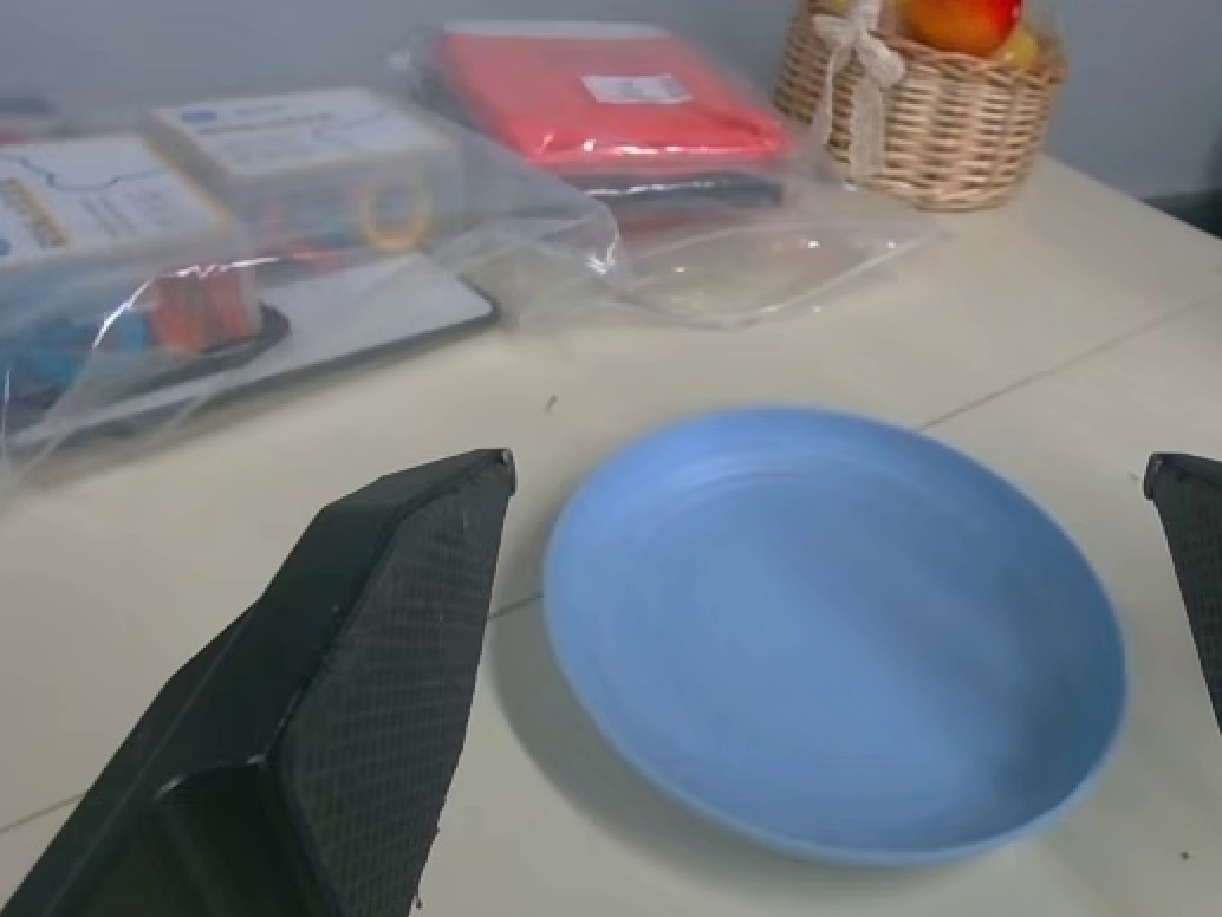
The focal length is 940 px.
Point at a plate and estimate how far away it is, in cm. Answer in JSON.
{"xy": [828, 634], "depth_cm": 31.2}
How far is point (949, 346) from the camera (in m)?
0.493
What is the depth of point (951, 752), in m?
0.280
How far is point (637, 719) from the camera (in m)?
0.267
